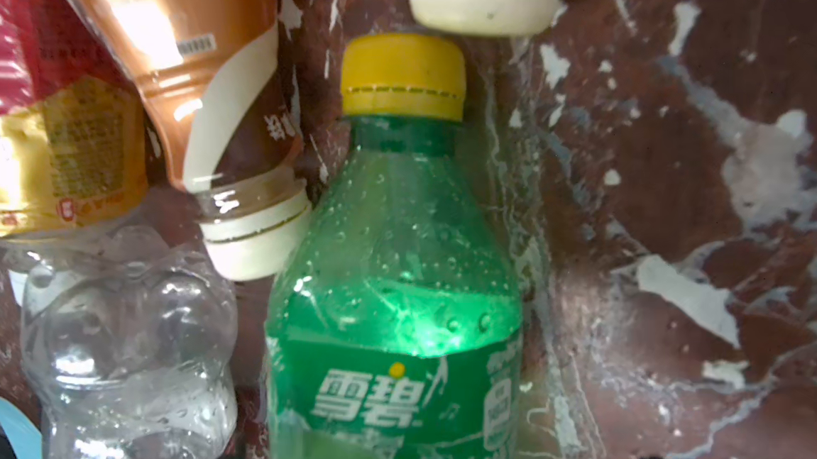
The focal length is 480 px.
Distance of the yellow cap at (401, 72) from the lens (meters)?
0.105 meters
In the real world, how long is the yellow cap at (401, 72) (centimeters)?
2.9 centimeters
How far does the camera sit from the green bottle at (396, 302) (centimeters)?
9.7 centimeters
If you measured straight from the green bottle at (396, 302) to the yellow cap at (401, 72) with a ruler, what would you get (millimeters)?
46 millimeters
